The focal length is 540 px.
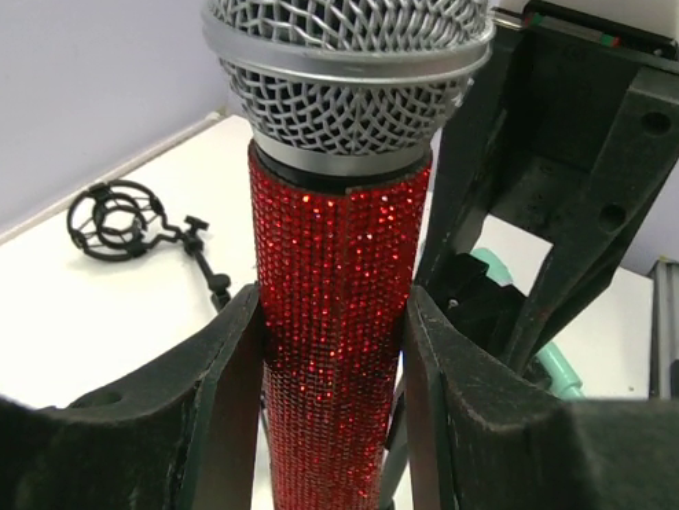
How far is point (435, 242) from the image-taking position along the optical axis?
197 mm

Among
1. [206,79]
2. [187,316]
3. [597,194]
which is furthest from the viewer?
[206,79]

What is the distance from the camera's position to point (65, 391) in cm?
49.0

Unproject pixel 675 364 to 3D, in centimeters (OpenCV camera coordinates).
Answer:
(38.7, 12.7, 60.5)

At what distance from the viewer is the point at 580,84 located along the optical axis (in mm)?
170

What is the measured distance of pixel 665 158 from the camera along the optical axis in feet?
0.50

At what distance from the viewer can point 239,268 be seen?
638 mm

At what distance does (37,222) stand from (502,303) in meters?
0.62

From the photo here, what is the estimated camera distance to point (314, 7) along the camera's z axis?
7.7cm

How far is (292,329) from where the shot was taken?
0.407ft

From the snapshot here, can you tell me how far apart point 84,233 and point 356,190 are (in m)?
0.63

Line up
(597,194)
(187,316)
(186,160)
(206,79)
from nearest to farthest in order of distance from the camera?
(597,194) → (187,316) → (186,160) → (206,79)

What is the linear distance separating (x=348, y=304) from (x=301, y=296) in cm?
1.0

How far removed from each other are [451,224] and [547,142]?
4.7cm

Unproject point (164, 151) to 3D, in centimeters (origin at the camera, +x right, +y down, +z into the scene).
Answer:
(-26.3, -15.5, 81.1)

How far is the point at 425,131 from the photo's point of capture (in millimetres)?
95

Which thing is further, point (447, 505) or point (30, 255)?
point (30, 255)

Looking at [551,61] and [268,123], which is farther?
[551,61]

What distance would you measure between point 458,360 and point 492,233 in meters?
0.70

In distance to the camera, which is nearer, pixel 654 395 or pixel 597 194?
pixel 597 194

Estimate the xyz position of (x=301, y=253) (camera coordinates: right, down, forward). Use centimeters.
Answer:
(-0.8, 0.0, 11.0)

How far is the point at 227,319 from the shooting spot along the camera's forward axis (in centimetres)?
11.7

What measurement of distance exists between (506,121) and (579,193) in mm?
43
